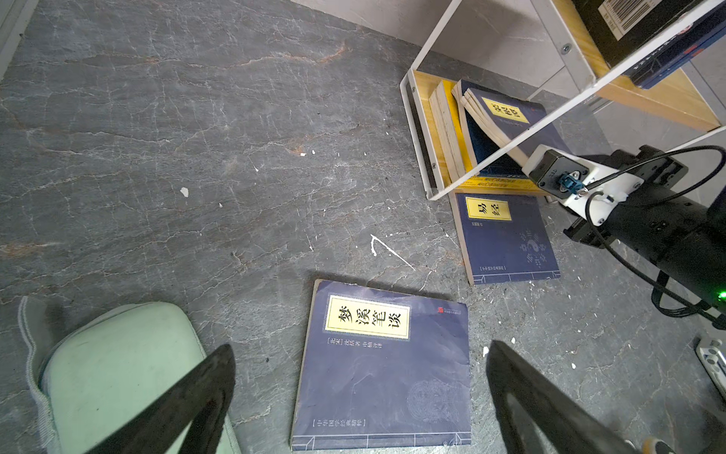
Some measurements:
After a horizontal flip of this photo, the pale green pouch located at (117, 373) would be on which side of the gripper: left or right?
right
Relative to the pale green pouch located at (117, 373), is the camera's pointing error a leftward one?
no
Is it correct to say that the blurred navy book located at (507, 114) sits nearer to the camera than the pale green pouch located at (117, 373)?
no
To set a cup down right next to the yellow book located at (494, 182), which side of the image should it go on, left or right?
right
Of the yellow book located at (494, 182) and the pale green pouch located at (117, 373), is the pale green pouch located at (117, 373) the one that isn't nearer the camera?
no
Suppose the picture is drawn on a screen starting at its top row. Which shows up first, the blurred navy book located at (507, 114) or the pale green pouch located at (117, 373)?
the blurred navy book
